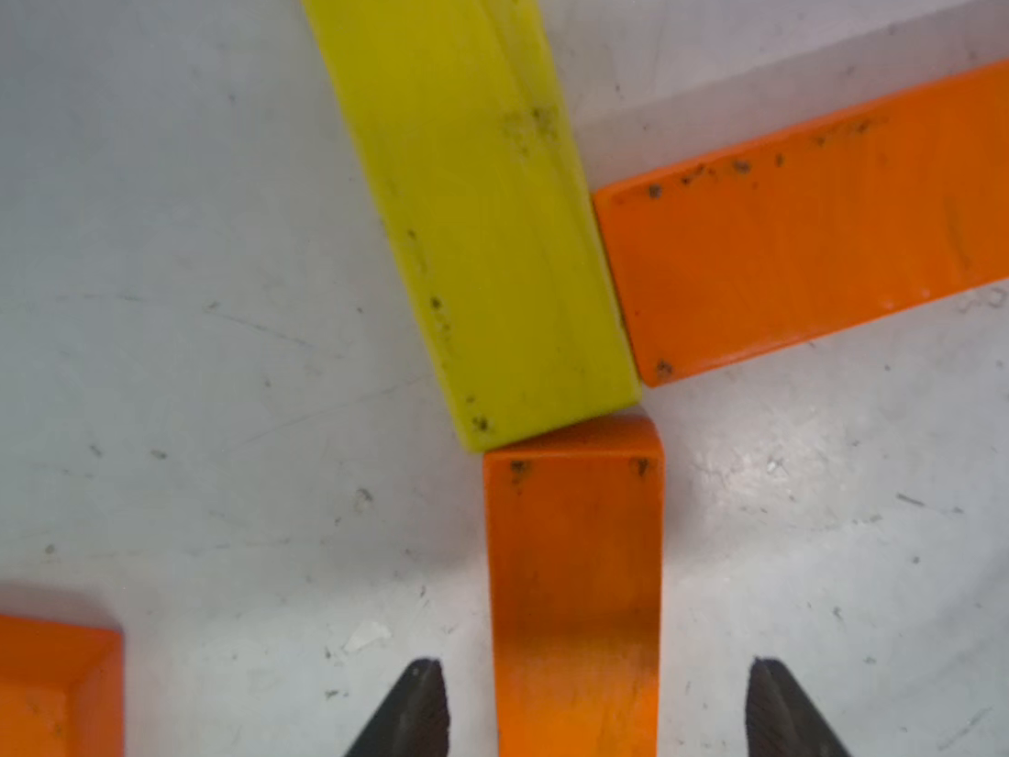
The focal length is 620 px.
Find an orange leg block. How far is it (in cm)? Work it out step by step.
Position in the image: (574, 549)
Opposite edges: (493, 650), (659, 650)
Span in pixels = 659 - 493 = 166 px
True span ~ 2.8 cm
Depth = focal length * true span / span in pixels = 620 * 2.8 / 166 = 10.5 cm
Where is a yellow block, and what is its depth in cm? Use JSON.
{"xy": [464, 117], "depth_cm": 8.0}
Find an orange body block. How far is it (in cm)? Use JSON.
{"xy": [914, 186], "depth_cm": 8.6}
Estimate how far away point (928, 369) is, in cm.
10.8
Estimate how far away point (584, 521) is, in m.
0.10
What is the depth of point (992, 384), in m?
0.11
